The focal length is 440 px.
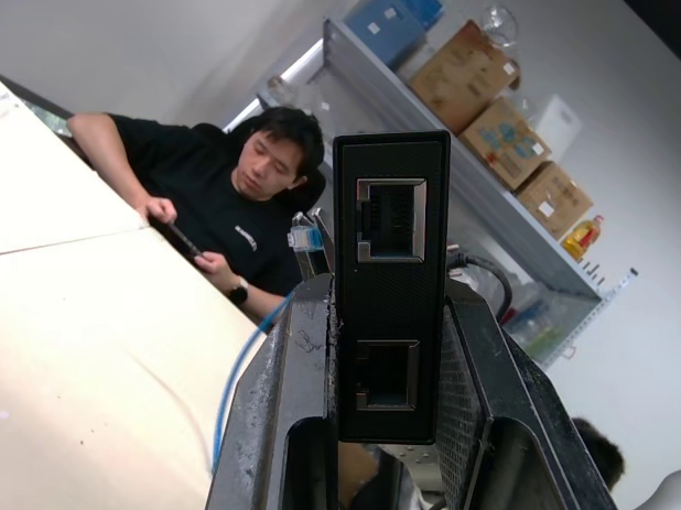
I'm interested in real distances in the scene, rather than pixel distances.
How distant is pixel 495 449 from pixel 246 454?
35 mm

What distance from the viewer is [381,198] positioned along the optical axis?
0.078 meters

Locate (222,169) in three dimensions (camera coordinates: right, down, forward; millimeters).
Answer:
(-302, -220, 1108)

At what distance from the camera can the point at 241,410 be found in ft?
0.208

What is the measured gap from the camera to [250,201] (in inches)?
44.34

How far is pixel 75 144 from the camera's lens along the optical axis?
0.877 m

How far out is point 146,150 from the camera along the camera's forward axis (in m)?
0.992

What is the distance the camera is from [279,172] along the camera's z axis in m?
1.093

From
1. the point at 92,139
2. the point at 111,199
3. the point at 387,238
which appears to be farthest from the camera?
the point at 92,139

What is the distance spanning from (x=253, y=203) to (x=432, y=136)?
108.6 cm

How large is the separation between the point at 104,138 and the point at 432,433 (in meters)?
0.994

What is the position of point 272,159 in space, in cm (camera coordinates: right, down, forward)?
(-16.7, -23.7, 107.4)

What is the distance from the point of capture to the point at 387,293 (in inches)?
3.09

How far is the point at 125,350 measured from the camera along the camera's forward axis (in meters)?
0.359

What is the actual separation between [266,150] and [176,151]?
21.5 centimetres

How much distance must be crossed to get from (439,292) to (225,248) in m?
1.001

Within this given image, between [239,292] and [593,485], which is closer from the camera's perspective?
[593,485]

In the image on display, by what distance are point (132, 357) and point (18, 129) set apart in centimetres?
38.0

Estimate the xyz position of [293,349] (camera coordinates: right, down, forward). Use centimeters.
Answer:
(-0.7, 1.5, 6.8)

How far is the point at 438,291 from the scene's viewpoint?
7.9cm

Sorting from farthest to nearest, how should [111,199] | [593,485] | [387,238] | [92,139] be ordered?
[92,139] → [111,199] → [387,238] → [593,485]

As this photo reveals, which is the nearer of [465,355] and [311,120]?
[465,355]

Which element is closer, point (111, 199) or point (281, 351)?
point (281, 351)
